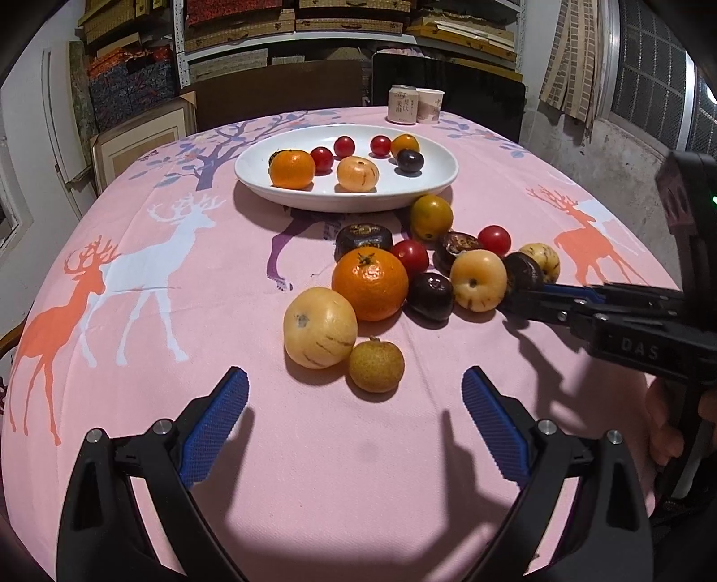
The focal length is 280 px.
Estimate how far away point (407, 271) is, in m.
0.18
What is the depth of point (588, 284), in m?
0.20
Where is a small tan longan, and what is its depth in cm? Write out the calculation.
Location: (375, 365)
Edges: (349, 354), (401, 378)
Span in the image = √((401 - 349)² + (378 - 354)²) = 57 px
True span ≈ 2.9 cm
Depth = focal length × true span / span in the image = 280 × 2.9 / 57 = 14.2 cm
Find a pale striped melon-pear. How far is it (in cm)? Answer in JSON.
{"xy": [319, 327], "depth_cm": 13.1}
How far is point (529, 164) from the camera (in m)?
0.39
